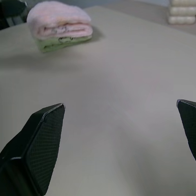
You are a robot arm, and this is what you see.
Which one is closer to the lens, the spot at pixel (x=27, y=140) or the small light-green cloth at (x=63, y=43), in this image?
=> The spot at pixel (x=27, y=140).
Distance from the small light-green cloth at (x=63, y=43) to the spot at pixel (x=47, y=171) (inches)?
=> About 17.3in.
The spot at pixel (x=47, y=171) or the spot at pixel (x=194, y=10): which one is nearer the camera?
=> The spot at pixel (x=47, y=171).
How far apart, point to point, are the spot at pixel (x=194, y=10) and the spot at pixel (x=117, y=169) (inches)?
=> About 21.9in.
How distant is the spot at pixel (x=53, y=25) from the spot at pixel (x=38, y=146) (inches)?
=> About 16.2in.
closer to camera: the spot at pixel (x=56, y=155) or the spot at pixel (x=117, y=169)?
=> The spot at pixel (x=56, y=155).
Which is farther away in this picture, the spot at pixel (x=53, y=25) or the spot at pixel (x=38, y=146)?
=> The spot at pixel (x=53, y=25).
